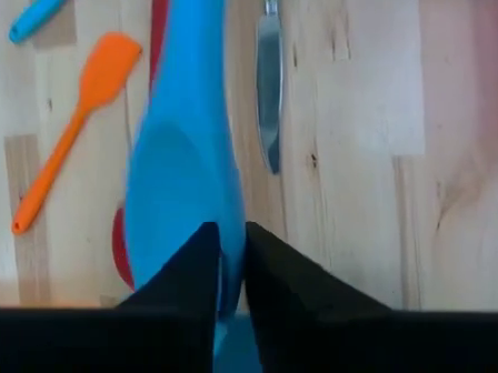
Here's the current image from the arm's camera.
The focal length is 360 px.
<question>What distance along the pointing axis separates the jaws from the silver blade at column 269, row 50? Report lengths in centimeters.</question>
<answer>18.5cm</answer>
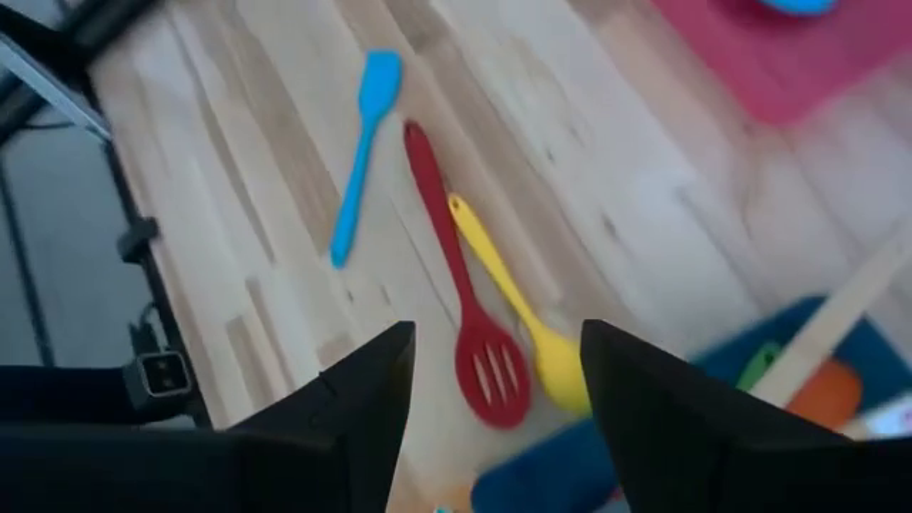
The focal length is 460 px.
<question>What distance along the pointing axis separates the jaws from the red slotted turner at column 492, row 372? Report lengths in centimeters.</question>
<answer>21.5cm</answer>
